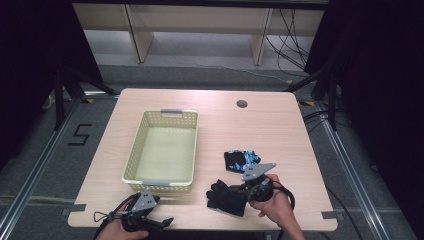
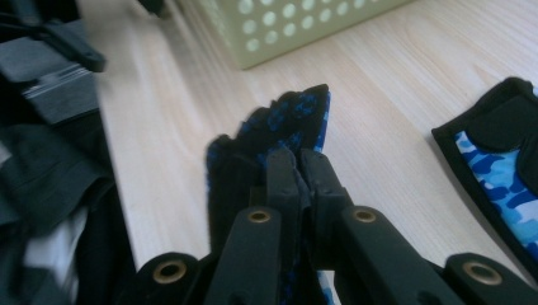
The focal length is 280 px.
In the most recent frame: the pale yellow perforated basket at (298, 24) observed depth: 20 cm
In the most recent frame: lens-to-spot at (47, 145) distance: 32 cm
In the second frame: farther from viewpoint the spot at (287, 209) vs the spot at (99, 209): the spot at (99, 209)
